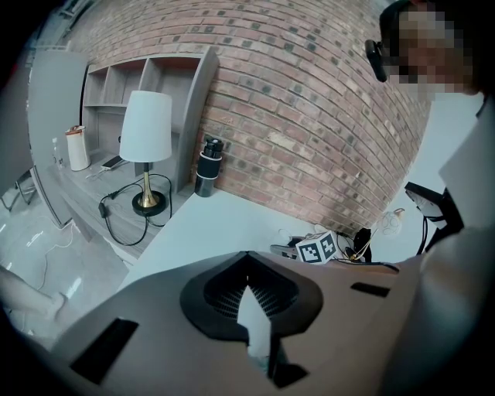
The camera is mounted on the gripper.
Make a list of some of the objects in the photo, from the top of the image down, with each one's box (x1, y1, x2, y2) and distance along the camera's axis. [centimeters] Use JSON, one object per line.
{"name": "black tumbler bottle", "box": [195, 138, 224, 197], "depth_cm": 42.3}
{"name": "black and white marker cube", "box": [295, 231, 336, 265], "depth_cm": 23.9}

